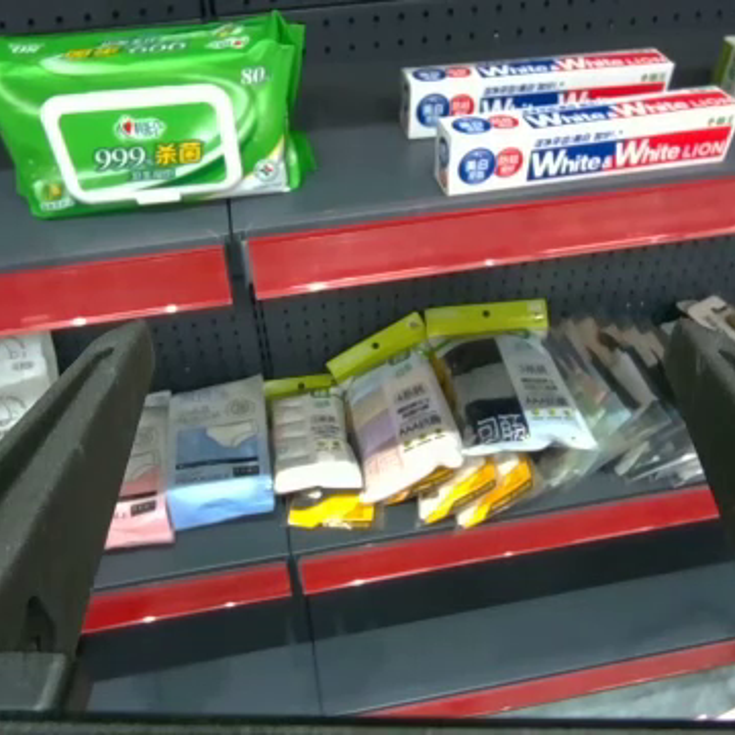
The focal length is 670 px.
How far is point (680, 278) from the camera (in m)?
0.917
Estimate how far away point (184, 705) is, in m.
0.967
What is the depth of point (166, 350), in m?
0.833
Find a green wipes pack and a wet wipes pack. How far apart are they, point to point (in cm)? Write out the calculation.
Green wipes pack: at (139, 113), depth ≈ 41.1 cm
Wet wipes pack: at (221, 480), depth ≈ 74.0 cm
Gap in the image plane ≈ 28.0 cm
Depth gap = 74.0 - 41.1 = 32.9 cm
Total distance = √(gap in the image plane² + depth gap²) = √(28.0² + 32.9²) = 43.2 cm
